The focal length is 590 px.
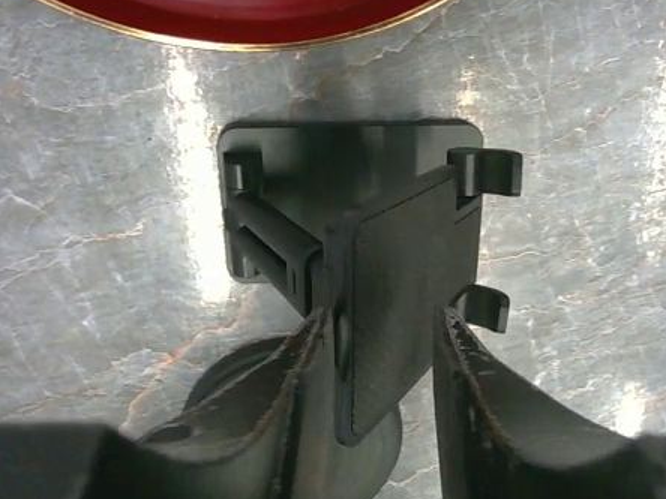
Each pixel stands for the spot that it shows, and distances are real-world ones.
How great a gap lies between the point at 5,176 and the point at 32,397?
107mm

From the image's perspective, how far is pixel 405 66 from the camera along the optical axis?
0.816ft

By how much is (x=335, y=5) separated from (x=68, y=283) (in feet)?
0.548

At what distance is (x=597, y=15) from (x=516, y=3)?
0.038 meters

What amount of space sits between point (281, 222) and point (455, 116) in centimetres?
10.5

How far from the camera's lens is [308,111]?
0.252m

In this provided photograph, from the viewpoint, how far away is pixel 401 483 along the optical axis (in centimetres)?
32.9

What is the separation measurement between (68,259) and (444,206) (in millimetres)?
174

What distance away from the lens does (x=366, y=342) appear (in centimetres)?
15.3

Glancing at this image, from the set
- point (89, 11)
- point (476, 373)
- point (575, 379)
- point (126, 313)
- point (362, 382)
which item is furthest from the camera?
point (575, 379)

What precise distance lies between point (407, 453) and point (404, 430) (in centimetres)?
1.6

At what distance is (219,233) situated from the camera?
0.880ft

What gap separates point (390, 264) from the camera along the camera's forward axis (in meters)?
0.157

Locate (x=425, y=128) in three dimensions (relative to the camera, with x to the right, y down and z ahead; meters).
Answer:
(0.040, -0.053, 0.252)

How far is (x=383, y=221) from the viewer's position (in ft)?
0.492

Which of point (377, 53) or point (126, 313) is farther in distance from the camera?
point (126, 313)

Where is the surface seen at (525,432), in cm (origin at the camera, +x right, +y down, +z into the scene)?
(2.4, 2.3, 7.1)

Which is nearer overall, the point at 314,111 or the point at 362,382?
the point at 362,382

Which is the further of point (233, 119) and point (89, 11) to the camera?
point (233, 119)

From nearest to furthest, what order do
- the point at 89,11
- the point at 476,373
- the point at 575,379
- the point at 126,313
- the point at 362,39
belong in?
the point at 476,373, the point at 89,11, the point at 362,39, the point at 126,313, the point at 575,379

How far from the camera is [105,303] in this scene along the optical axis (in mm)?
276

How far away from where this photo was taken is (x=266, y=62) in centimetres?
24.5

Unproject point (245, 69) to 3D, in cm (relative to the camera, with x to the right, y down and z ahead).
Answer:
(-3.5, -7.4, 24.5)
